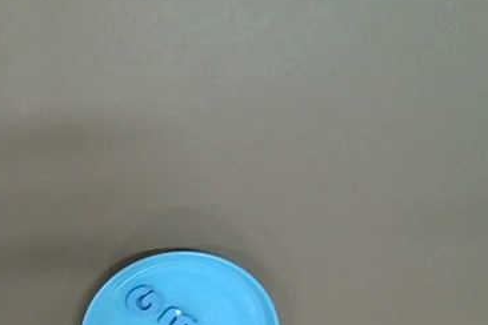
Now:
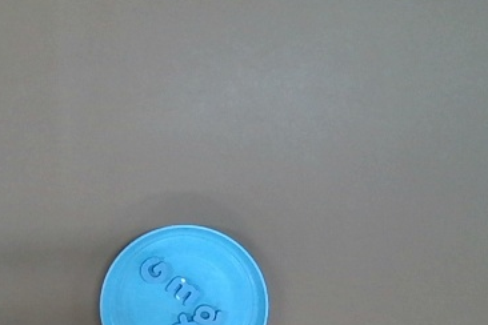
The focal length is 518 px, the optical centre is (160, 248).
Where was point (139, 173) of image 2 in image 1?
[119, 187]
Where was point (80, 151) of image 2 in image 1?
[42, 162]
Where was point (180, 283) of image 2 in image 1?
[175, 314]
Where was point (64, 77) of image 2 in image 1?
[14, 67]
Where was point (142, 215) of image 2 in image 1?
[124, 237]
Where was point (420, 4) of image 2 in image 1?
out of view
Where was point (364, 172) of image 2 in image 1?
[395, 174]
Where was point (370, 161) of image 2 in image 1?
[402, 161]
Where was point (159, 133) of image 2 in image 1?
[142, 136]
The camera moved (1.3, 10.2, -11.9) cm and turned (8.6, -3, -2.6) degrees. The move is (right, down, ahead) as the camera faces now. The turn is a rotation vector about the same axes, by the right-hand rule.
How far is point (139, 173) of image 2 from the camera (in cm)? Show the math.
Same point in image 1: (119, 187)
Lens distortion: small
Corrected for the turn = (119, 187) rotated by (-8.6, 3, 2.6) degrees = (147, 264)
Parallax in y = 264 − 173 = 91 px
Pixels from centre = 264 − 248 = 16 px
Depth = (focal length × move down − pixels from centre × move ahead) ÷ parallax = (518 × 10.2 − 16 × (-11.9)) ÷ 91 = (5283.6 − (-190.4)) ÷ 91 = 5474 ÷ 91 = 60.2 cm
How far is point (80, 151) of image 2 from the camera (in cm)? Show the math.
Same point in image 1: (42, 162)
Lens distortion: small
Corrected for the turn = (42, 162) rotated by (-8.6, 3, 2.6) degrees = (74, 236)
Parallax in y = 236 − 151 = 85 px
Pixels from centre = 236 − 248 = -12 px
Depth = (focal length × move down − pixels from centre × move ahead) ÷ parallax = (518 × 10.2 − (-12) × (-11.9)) ÷ 85 = (5283.6 − 142.8) ÷ 85 = 5140.8 ÷ 85 = 60.5 cm
